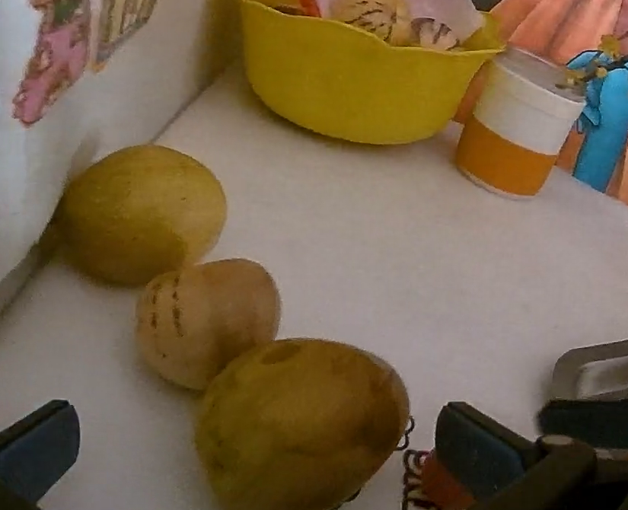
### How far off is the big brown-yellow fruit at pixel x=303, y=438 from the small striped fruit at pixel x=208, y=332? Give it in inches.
1.9 in

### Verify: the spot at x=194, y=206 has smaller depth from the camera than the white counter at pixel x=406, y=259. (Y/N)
Y

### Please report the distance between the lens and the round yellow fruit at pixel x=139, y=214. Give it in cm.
20.0 cm

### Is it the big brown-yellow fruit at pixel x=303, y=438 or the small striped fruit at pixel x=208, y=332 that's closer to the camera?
the big brown-yellow fruit

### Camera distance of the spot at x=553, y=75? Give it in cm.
38.2 cm

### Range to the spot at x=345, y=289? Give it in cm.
26.7 cm

